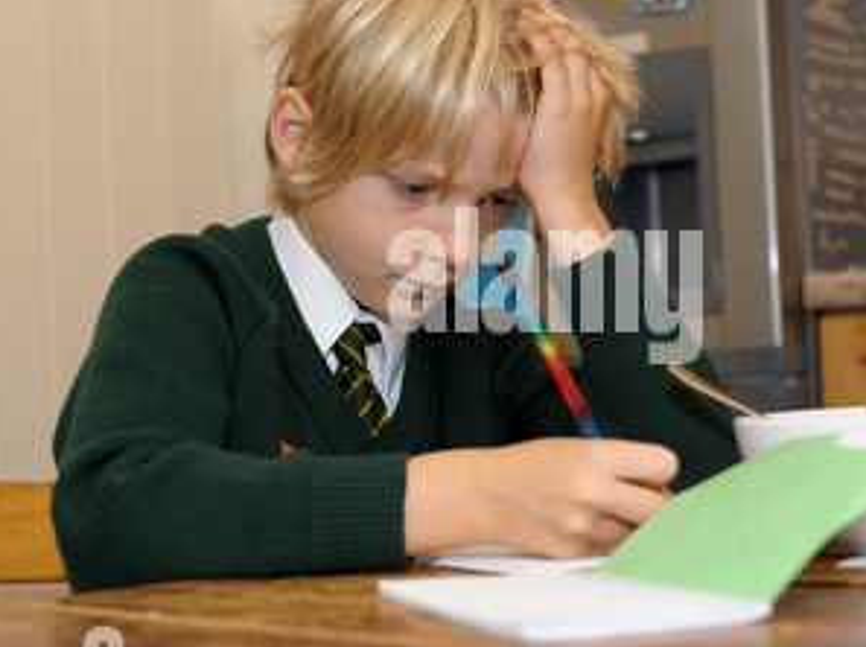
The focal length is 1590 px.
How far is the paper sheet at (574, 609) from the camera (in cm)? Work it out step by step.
Opposite edges: (398, 604), (769, 604)
Physical size ≈ 13.9 cm
Size in pixels = 769 - 398 = 371 px
Distance from the camera = focal length * physical size / size in pixels = 1590 * 13.9 / 371 = 59.6 cm
